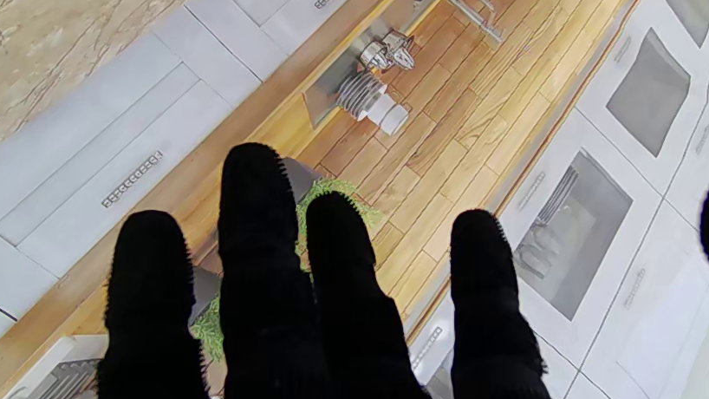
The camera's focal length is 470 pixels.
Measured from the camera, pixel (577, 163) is 69.5 cm away.
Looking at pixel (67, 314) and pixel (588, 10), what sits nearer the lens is pixel (67, 314).
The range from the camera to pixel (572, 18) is 74.5 cm.
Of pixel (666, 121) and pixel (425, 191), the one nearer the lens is pixel (425, 191).
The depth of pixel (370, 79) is 61.6 cm.
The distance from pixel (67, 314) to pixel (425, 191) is 41.9 cm.
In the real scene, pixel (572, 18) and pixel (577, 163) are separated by 24.5 cm, point to point.
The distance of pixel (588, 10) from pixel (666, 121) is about 22.9 cm.
